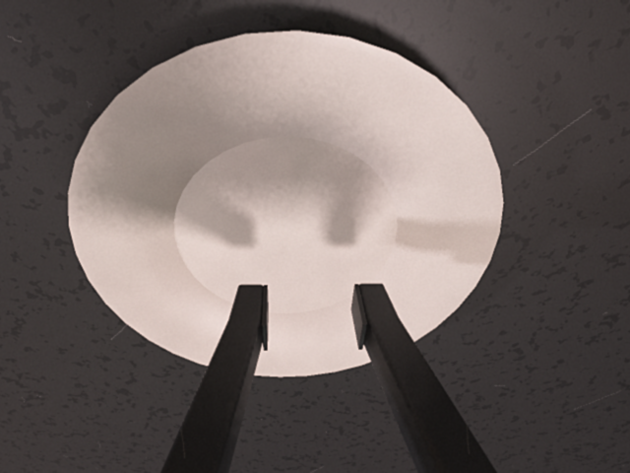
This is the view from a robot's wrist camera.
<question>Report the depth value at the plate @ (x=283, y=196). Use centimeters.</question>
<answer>15.2 centimeters</answer>
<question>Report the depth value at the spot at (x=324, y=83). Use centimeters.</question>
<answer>11.9 centimeters</answer>
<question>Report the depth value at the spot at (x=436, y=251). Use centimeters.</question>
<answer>16.5 centimeters</answer>
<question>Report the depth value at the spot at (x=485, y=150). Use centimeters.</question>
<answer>13.4 centimeters</answer>
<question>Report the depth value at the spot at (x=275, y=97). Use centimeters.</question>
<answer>12.2 centimeters</answer>
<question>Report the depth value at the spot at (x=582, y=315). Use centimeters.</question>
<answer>21.3 centimeters</answer>
